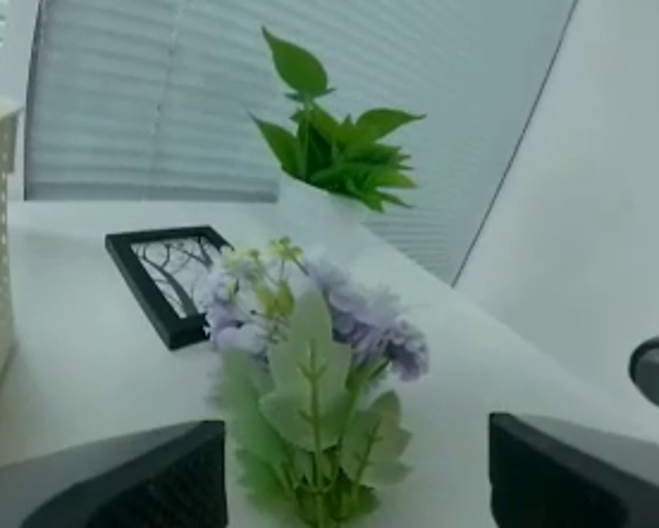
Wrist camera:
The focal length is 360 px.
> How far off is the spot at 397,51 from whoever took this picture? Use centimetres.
I'd estimate 54.2 cm.
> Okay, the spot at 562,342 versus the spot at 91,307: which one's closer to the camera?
The spot at 91,307.
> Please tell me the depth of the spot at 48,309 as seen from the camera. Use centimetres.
About 22.9 cm from the camera.
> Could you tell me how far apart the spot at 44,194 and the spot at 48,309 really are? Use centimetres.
Roughly 22.4 cm in a straight line.
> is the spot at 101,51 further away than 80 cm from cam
no
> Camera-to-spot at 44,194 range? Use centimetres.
I'd estimate 36.9 cm.
